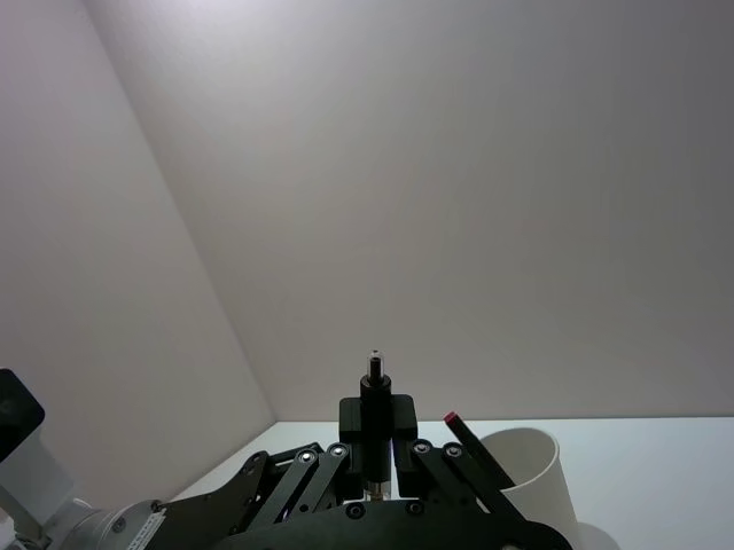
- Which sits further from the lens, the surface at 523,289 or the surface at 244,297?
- The surface at 244,297
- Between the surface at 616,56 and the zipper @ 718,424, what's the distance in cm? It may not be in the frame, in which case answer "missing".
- missing
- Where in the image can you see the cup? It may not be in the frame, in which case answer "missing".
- 526,470
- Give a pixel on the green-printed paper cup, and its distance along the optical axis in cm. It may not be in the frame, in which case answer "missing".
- missing
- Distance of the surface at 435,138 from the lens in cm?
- About 56.9 cm
